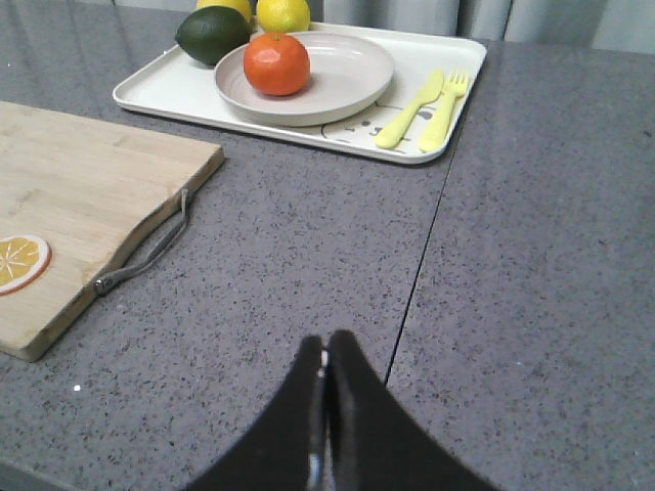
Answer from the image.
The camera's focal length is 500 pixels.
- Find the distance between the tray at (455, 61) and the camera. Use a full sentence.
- The camera depth at the tray at (455, 61) is 60.7 cm.
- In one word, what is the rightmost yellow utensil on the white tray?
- Fork
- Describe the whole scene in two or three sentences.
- A dark, speckled countertop holds a white tray with a round plate, a red-orange fruit, yellow utensils and other produce. To the left is a wooden board with a citrus slice design or piece on it. A black gripper reaches in from the bottom edge.
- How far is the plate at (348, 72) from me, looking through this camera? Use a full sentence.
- From the viewpoint of this photo, the plate at (348, 72) is 59.8 cm away.
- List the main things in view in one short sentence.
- There is a white tray, a plate, a red-orange fruit, a dark green fruit, yellow fruit, a yellow knife and fork, a wooden board with a citrus slice, and a black gripper.
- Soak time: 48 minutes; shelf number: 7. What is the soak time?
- 48 minutes
